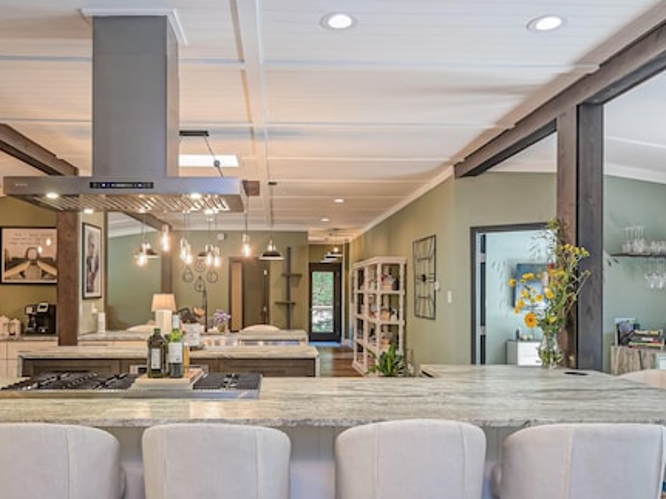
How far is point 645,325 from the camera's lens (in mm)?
5441

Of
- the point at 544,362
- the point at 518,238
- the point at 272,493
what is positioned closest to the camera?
the point at 272,493

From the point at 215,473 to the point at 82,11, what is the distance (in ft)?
6.77

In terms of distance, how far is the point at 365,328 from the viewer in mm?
9765

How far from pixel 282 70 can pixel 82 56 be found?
3.50 ft

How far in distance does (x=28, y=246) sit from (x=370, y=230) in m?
6.65

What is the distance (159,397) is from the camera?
2.34 m

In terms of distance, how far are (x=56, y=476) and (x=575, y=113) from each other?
10.9 feet

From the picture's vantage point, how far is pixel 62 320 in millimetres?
4984

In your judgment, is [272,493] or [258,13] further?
[258,13]

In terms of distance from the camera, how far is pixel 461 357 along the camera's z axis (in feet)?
19.0

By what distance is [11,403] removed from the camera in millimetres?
2161

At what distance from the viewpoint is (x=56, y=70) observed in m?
3.08

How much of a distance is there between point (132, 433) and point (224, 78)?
6.74ft

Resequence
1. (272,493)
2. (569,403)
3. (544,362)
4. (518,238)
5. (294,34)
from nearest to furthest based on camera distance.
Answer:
1. (272,493)
2. (569,403)
3. (294,34)
4. (544,362)
5. (518,238)

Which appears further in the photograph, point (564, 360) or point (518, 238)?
point (518, 238)

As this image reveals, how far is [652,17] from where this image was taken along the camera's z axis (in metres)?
2.64

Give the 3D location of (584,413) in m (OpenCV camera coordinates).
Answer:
(0.96, 0.63, 2.15)

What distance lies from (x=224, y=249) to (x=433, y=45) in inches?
335

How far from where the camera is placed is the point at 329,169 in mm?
5724

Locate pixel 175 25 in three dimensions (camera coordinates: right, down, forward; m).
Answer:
(-0.74, -1.05, 2.62)

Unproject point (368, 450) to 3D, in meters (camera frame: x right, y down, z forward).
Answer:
(0.12, 0.66, 1.81)

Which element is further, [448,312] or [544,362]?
[448,312]
